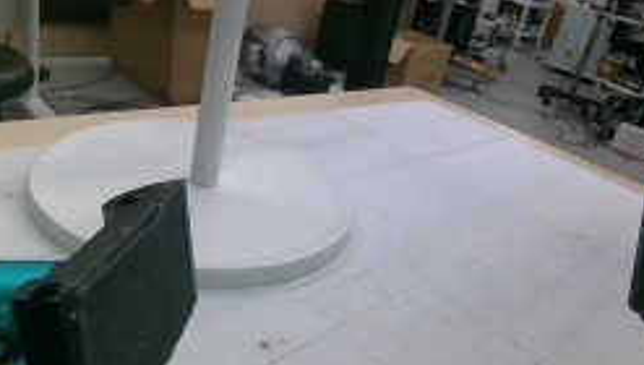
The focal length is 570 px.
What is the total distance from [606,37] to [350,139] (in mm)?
3774

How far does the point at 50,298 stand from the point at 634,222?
1.814ft

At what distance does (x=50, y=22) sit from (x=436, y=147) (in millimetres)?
2368

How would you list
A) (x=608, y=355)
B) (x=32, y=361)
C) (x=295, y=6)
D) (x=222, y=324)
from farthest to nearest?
(x=295, y=6)
(x=608, y=355)
(x=222, y=324)
(x=32, y=361)

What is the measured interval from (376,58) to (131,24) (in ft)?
4.398

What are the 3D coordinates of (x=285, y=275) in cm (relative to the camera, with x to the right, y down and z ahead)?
(-2.0, 5.3, 32.3)

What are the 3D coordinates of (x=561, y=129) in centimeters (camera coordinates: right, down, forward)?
(138.4, -30.7, 317.4)

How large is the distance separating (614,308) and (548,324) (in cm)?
6.6

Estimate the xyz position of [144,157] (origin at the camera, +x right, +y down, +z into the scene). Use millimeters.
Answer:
(-123, -17, 404)

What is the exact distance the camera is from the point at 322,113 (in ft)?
1.994

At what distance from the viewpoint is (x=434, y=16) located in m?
3.738

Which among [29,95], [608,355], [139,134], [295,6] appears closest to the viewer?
[608,355]

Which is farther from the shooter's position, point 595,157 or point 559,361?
point 595,157

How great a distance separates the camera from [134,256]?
0.252 ft

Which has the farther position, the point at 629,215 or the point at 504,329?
the point at 629,215

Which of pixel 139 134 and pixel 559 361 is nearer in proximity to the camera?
pixel 559 361

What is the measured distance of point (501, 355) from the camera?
0.981ft

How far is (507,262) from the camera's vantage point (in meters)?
0.396

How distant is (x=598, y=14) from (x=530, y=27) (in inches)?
33.76

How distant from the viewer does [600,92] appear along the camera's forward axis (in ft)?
12.064

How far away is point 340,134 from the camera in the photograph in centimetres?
56.3

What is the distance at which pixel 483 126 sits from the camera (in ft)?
2.312

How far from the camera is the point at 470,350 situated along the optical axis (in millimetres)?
299
